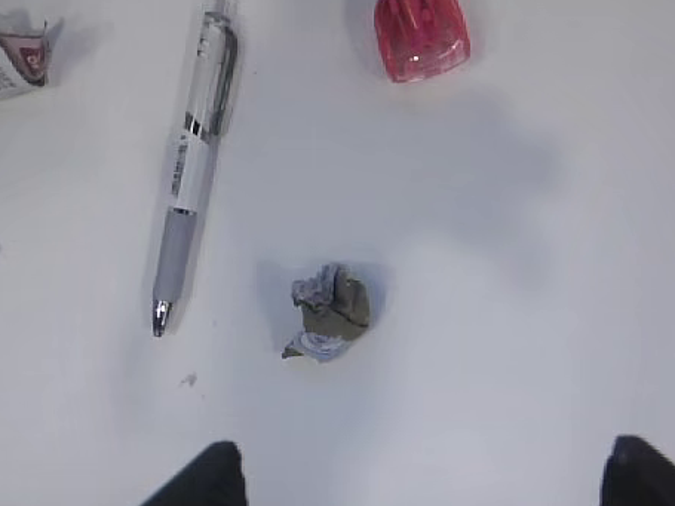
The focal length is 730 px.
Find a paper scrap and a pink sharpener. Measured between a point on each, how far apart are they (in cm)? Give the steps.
Paper scrap: pixel (331, 312), depth ≈ 29.7 cm
Pink sharpener: pixel (423, 27), depth ≈ 30.2 cm
Offset across the image ≈ 12.4 cm
Depth offset = 30.2 - 29.7 = 0.5 cm
Distance = √(offset across the image² + depth offset²) = √(12.4² + 0.5²) = 12.4 cm
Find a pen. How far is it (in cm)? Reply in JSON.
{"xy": [192, 172], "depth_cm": 31.1}
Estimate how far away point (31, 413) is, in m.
0.326
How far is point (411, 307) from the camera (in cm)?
32.2
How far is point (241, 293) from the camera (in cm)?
32.2
